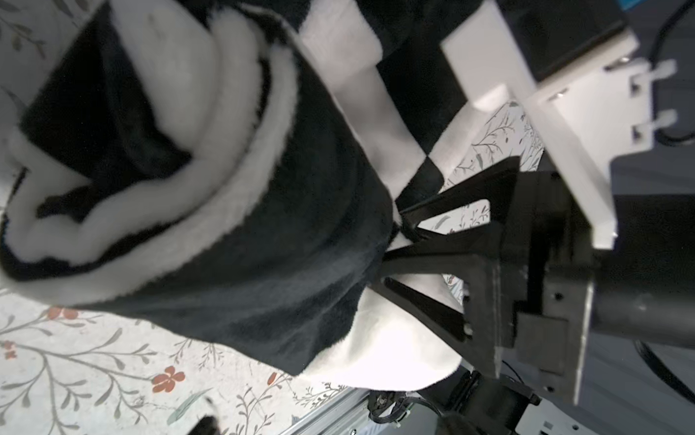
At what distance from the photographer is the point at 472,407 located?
0.364 metres

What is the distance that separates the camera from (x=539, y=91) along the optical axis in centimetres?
11.2

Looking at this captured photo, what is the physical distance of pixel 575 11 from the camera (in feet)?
0.340

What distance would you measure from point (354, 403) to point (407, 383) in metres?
0.204

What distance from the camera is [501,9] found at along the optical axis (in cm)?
11.2

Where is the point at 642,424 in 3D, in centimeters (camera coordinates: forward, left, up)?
(54.6, -47.6, -31.6)

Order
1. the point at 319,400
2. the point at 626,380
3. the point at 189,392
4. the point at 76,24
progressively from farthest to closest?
1. the point at 626,380
2. the point at 319,400
3. the point at 189,392
4. the point at 76,24

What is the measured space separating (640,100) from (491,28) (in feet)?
0.178

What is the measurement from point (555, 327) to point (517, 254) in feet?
0.093

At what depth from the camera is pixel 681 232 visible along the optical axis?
116 millimetres

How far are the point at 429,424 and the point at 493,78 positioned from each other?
2.079ft

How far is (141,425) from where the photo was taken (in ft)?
0.582

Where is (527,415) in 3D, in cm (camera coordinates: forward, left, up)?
(33.6, -18.2, -18.9)

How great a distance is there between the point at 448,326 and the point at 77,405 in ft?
0.606

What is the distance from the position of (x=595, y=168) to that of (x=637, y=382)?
62.6 cm

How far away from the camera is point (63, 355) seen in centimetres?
13.9

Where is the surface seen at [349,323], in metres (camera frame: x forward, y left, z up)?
(0.151, 0.000, -0.046)

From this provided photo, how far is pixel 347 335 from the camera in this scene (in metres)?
0.158

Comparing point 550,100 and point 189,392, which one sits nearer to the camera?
point 550,100

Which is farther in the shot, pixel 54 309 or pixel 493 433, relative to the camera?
pixel 493 433

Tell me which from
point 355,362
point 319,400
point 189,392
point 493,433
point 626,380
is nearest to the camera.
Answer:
point 355,362

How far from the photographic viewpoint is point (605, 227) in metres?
0.112

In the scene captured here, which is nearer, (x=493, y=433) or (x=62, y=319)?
(x=62, y=319)
